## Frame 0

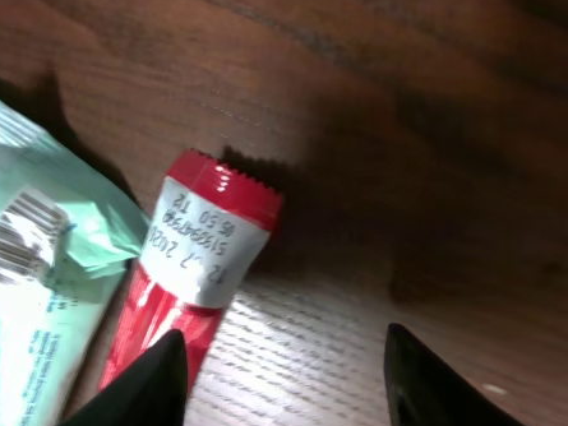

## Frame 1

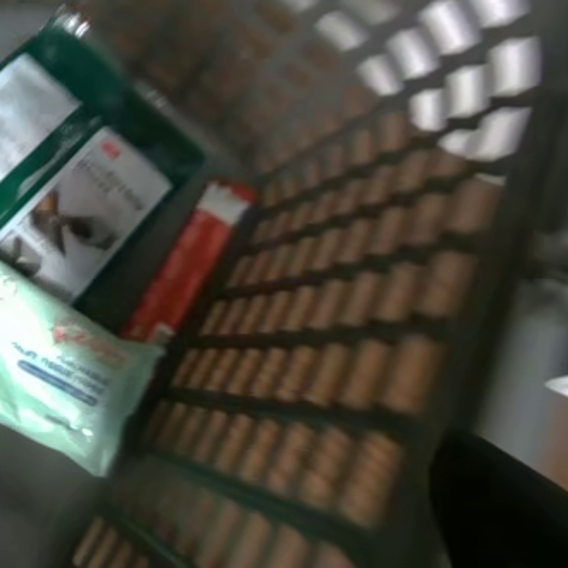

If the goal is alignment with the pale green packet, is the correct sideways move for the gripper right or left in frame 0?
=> left
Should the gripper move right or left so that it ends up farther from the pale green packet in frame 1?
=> right
